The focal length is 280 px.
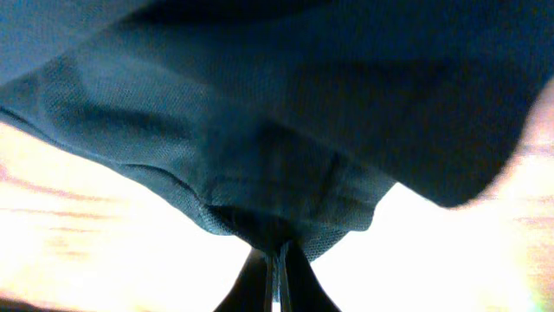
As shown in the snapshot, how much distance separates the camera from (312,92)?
8.4 cm

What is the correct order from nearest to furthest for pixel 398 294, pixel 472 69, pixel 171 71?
pixel 472 69, pixel 171 71, pixel 398 294

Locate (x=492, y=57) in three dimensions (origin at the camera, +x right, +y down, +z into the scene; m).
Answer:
(0.053, -0.023, 0.067)

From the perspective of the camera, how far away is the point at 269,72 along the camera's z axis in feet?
0.274

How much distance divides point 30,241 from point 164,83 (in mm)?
172

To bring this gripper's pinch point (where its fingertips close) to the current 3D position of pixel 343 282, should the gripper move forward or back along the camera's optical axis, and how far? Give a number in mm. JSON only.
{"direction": "forward", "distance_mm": 36}

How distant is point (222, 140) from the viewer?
104 millimetres

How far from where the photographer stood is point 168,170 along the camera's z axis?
0.115m

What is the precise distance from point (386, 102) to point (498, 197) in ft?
0.155

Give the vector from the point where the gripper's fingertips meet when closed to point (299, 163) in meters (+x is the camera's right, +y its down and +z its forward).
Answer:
(0.009, -0.032, 0.004)

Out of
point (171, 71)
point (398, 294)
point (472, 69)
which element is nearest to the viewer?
point (472, 69)

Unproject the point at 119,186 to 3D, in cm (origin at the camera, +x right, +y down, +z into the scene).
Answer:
(-7.0, 1.5, 12.7)

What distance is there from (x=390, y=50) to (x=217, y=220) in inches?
3.43

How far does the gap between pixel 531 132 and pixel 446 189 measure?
0.087 ft

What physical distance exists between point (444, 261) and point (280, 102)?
3.47 inches

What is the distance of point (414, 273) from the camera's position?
0.379 ft

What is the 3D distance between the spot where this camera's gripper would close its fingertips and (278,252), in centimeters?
1.6

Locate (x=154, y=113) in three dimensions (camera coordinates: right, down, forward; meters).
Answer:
(-0.045, -0.015, 0.105)

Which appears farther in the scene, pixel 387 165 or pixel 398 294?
pixel 398 294

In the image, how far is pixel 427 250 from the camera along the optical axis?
106mm

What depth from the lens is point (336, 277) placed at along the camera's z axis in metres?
0.130

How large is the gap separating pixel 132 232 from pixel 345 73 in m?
0.133

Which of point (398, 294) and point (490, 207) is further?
point (398, 294)

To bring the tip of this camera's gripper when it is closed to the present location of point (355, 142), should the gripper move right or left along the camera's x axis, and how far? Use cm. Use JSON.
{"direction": "right", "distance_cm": 2.6}

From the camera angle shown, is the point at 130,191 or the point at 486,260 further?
the point at 130,191

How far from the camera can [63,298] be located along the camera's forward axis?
23.6 centimetres

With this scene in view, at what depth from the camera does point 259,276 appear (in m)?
0.069
